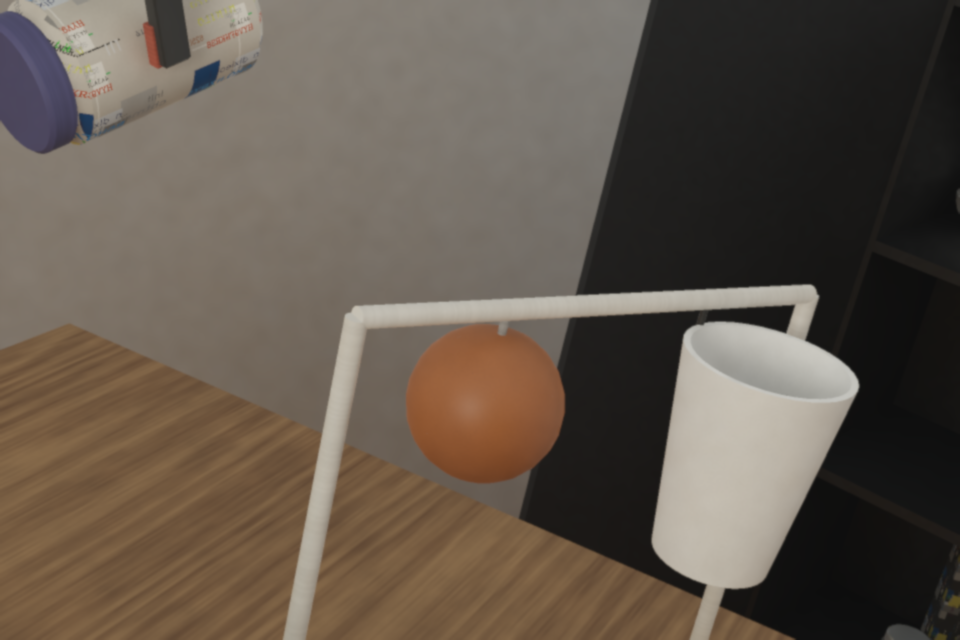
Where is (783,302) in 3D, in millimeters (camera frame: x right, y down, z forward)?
(140, -8, 682)

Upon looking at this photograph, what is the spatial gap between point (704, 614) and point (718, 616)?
291 millimetres

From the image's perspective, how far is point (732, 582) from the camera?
653 mm

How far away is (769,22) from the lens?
165.1 cm

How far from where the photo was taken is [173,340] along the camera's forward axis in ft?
8.897

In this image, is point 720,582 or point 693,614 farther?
point 693,614

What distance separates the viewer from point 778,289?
0.680 metres

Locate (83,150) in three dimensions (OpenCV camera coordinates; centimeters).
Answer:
(-68.4, -29.2, 254.8)

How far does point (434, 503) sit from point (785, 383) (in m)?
0.473

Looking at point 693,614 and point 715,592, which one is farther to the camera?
point 693,614

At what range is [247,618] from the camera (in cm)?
92.2

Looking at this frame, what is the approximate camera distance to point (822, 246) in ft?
6.026

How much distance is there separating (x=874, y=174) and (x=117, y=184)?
4.439ft

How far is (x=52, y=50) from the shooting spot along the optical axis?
651mm

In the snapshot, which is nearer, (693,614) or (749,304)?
(749,304)

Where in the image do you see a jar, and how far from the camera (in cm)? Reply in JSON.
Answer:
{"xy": [107, 66], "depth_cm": 66.3}

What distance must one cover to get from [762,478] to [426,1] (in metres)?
2.000

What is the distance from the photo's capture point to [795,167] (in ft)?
5.777
